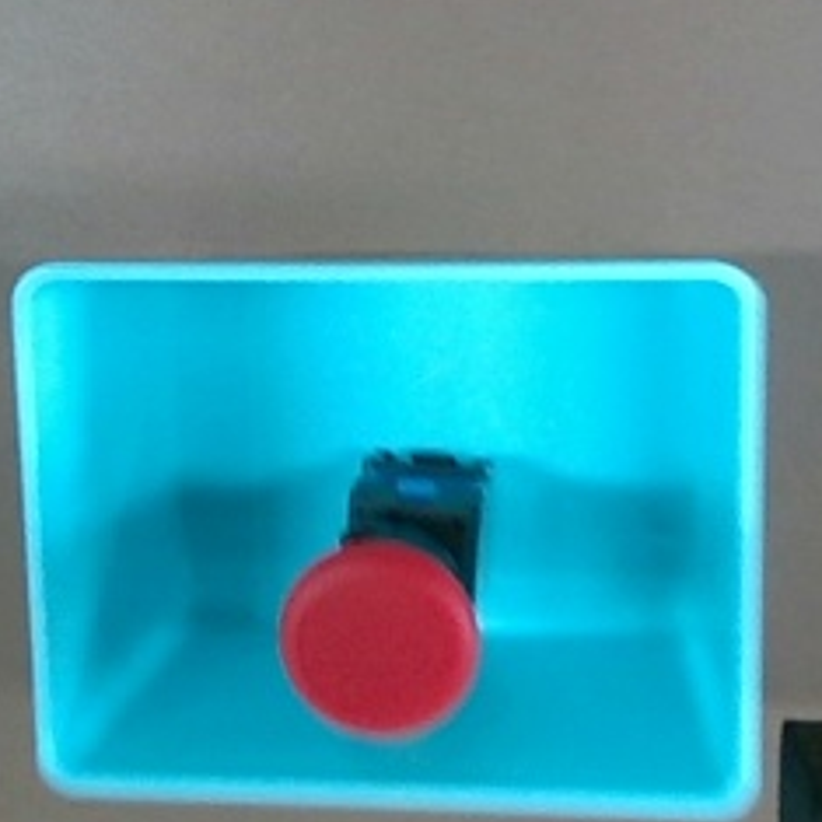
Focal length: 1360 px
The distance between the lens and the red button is 25.2 centimeters.
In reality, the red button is 3.8 centimeters wide.
